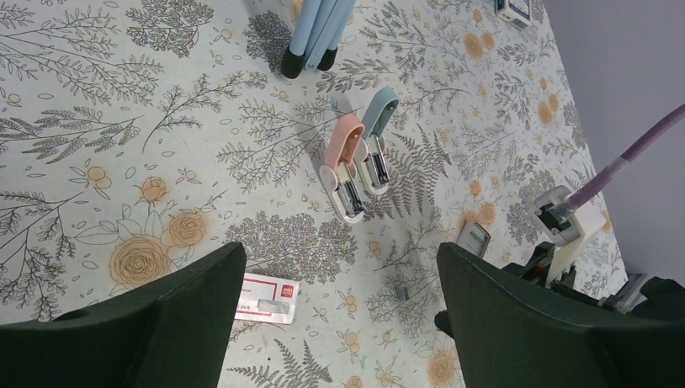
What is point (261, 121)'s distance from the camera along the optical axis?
0.34m

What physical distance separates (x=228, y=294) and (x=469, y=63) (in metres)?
0.49

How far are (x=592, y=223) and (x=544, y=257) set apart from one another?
4.9 cm

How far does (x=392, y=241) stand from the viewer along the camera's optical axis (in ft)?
1.28

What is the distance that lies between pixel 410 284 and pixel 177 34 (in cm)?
32.9

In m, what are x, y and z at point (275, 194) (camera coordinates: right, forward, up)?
(-0.061, 0.331, -0.001)

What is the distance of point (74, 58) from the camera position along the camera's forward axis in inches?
10.53

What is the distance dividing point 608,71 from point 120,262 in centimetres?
80.3

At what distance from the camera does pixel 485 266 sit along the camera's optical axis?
0.11m

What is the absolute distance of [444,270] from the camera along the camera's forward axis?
5.47 inches

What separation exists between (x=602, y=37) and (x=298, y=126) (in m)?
0.62

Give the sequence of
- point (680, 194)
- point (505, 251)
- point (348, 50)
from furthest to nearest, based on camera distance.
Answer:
point (680, 194), point (505, 251), point (348, 50)

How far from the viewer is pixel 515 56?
57.2 cm

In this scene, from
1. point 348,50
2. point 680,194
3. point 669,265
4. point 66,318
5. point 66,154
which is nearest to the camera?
point 66,318

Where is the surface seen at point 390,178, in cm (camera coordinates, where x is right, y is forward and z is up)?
(5.3, 40.3, 1.8)

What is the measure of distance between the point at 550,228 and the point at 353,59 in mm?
263

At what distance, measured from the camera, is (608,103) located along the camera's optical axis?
66.4 cm

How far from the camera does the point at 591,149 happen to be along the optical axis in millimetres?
691

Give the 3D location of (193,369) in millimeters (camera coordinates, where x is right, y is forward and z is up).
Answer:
(-41, 98, -48)

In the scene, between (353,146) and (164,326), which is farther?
(353,146)

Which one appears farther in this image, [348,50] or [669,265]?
[669,265]

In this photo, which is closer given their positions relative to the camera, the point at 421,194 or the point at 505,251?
the point at 421,194

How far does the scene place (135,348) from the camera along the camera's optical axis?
2.80 inches
